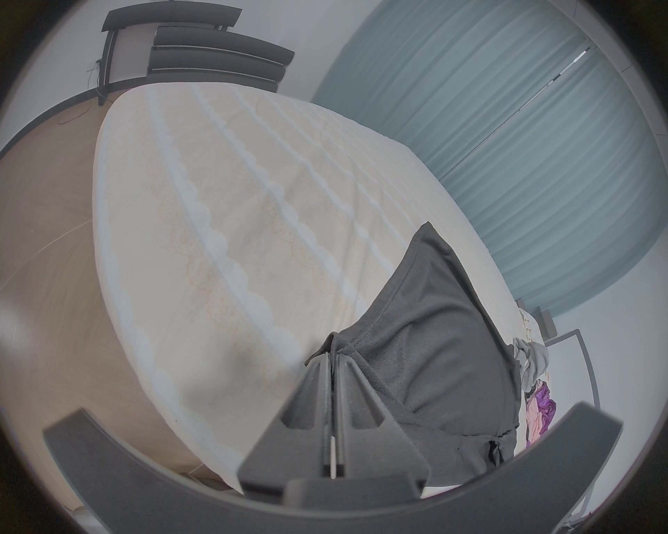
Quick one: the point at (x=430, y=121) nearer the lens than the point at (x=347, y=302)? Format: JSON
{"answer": false}

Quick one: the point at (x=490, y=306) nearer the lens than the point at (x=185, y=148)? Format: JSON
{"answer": false}

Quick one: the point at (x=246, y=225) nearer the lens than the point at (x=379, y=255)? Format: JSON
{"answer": true}

